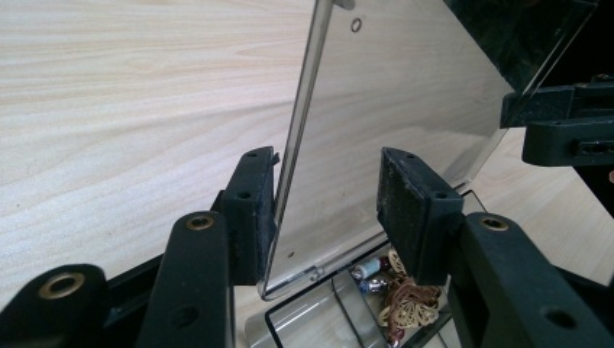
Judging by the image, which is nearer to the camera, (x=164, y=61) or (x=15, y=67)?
(x=15, y=67)

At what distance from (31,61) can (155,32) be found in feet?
0.26

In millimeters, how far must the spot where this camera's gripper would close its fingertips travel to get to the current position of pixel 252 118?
139

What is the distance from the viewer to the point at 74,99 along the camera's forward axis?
183 mm

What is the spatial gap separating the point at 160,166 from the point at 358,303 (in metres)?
0.15

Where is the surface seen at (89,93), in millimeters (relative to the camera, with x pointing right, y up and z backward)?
(-131, 49, -188)

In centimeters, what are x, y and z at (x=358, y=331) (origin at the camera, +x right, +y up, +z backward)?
(3.1, -9.6, -19.2)

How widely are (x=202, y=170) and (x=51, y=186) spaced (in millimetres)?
75

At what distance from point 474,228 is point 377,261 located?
146mm

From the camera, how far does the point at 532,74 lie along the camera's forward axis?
6.90 inches

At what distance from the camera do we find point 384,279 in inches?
7.94

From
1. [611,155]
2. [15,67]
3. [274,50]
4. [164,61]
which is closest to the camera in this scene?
[611,155]

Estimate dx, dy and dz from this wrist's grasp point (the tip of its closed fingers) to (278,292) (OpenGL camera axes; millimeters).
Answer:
(-17, -54, -25)

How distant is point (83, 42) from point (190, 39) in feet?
0.23

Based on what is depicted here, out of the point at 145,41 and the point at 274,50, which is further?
the point at 274,50

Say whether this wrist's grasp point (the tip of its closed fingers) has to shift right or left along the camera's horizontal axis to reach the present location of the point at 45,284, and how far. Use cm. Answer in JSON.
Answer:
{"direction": "left", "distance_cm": 5.3}

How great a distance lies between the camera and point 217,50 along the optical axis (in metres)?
0.25

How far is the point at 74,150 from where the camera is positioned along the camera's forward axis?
17.0 centimetres

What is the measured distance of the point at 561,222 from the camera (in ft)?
1.17

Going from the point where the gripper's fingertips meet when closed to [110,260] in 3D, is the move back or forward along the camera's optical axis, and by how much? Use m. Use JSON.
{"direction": "forward", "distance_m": 0.047}

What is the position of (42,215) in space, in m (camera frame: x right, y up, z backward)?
(-0.128, -0.020, -0.151)

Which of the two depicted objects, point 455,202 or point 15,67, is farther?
point 15,67

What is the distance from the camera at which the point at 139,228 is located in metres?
0.17

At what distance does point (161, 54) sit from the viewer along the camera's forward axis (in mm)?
224

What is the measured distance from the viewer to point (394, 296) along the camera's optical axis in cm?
19.3

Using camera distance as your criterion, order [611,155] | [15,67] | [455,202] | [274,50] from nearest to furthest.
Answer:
[455,202] < [611,155] < [15,67] < [274,50]
